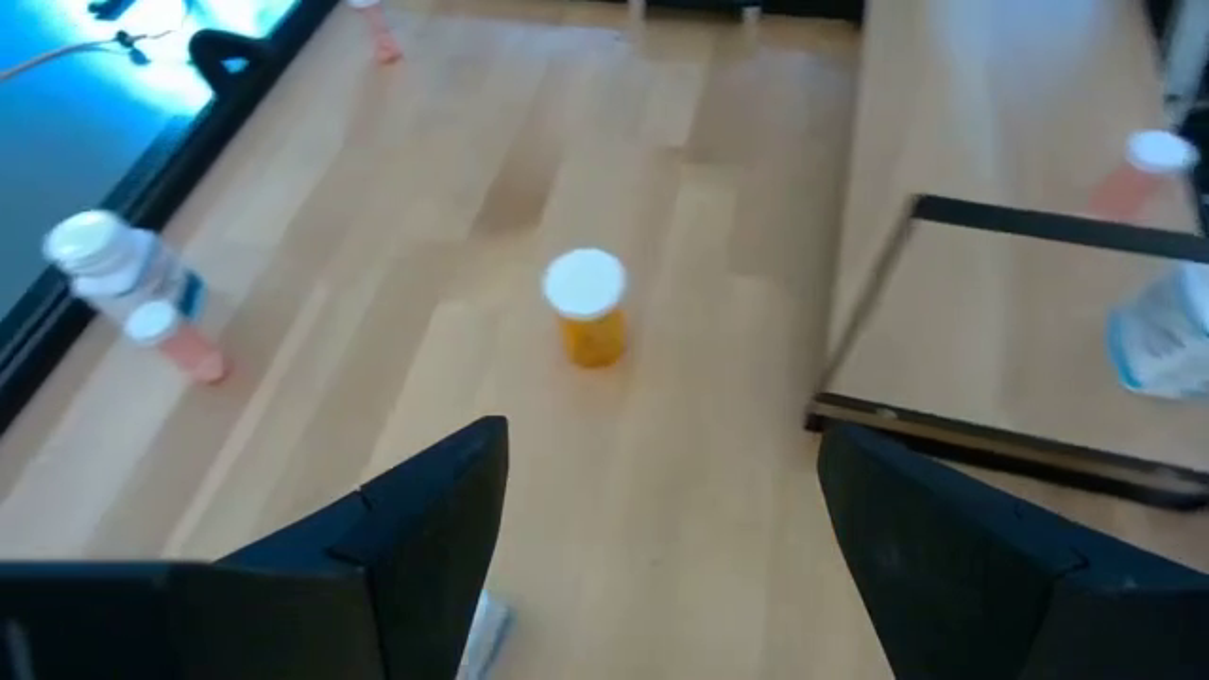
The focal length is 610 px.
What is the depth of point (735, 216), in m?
0.44
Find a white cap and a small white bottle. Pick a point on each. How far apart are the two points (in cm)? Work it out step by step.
White cap: pixel (586, 272), depth ≈ 34.0 cm
Small white bottle: pixel (116, 257), depth ≈ 35.9 cm
Gap across the image ≈ 28.0 cm
Depth gap = 35.9 - 34.0 = 1.9 cm
Straight-line distance = √(gap across the image² + depth gap²) = √(28.0² + 1.9²) = 28.1 cm
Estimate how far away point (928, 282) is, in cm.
34.8
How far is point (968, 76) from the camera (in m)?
0.44
